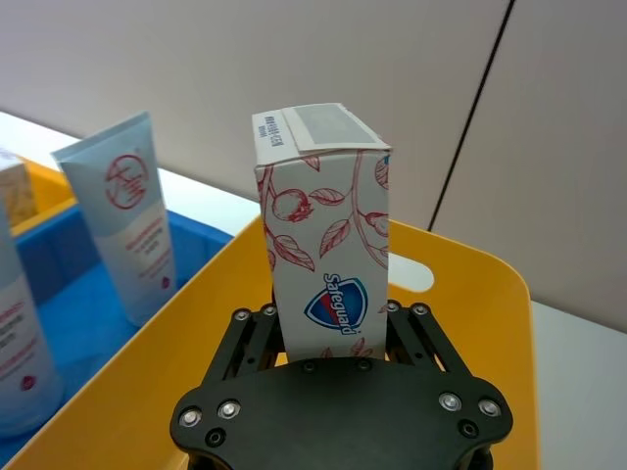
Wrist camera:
[INFO] camera-to-point (580, 362) distance: 33.5 centimeters
[INFO] estimated 3D distance, point (352, 405) to point (53, 34): 60.9 centimeters
[INFO] sensor-to-point (341, 18) distance: 35.1 centimeters
